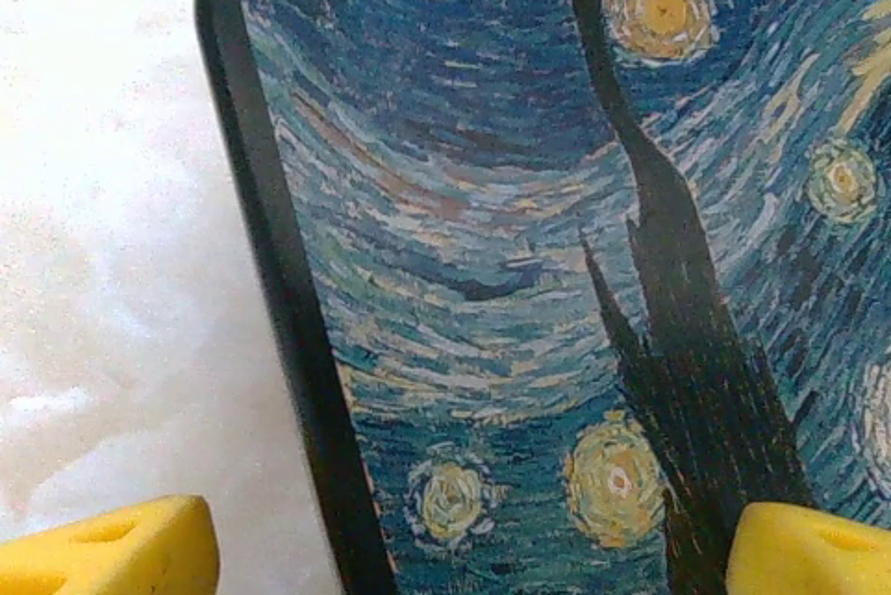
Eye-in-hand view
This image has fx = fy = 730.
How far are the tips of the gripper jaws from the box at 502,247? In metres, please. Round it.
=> 0.04 metres
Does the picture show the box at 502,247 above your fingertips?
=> yes
